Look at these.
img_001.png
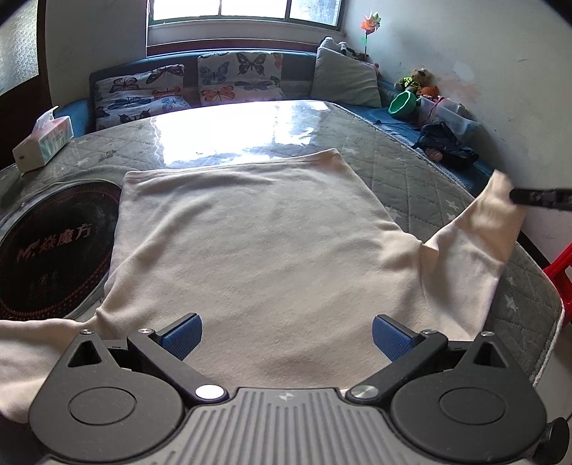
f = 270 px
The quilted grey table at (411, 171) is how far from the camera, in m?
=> Around 0.383 m
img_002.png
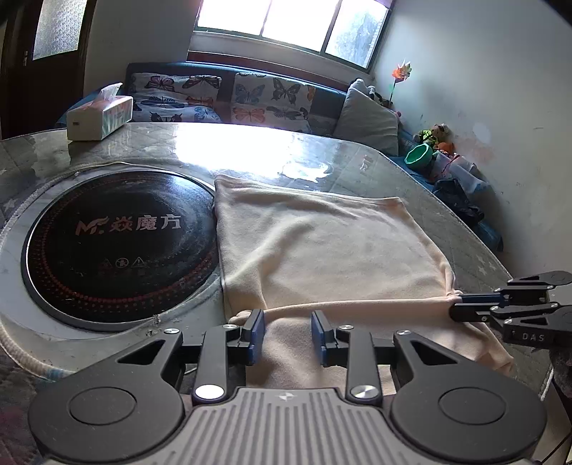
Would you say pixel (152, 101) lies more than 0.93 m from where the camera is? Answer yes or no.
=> Yes
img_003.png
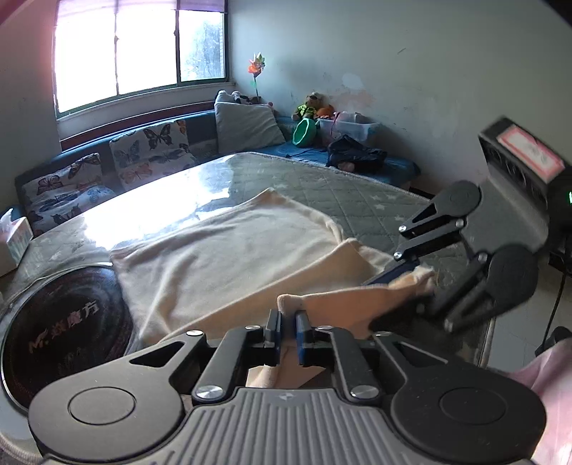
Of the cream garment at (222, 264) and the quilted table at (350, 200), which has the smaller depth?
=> The cream garment
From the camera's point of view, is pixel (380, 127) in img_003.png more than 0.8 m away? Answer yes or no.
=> Yes
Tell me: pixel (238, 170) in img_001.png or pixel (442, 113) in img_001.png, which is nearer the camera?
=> Pixel (238, 170) in img_001.png
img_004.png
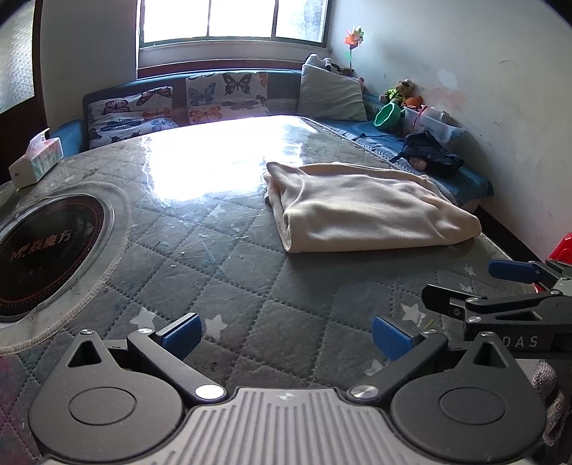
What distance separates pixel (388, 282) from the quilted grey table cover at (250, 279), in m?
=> Around 0.126 m
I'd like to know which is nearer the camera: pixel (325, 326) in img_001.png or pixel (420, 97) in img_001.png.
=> Pixel (325, 326) in img_001.png
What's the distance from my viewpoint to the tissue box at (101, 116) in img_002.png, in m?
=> Around 0.304 m
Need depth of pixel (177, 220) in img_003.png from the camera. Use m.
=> Around 0.395 m
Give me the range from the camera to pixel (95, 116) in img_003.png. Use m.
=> Around 1.705 m
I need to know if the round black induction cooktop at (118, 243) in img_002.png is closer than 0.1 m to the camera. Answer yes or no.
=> No
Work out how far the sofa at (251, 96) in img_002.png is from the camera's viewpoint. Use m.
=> Around 1.574 m
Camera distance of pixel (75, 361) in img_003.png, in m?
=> Around 0.176 m
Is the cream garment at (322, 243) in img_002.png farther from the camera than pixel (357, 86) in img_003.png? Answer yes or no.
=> No
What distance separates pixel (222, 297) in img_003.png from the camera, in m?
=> Around 0.252 m
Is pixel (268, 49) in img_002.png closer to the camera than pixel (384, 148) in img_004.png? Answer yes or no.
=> No
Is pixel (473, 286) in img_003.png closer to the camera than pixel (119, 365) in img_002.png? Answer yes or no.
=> No
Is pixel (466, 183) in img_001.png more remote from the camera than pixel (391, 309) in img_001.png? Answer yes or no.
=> Yes
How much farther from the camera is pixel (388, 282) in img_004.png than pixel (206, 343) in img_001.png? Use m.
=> 0.075 m
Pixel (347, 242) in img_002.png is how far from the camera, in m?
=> Around 0.284 m
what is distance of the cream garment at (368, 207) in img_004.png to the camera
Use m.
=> Around 0.288 m
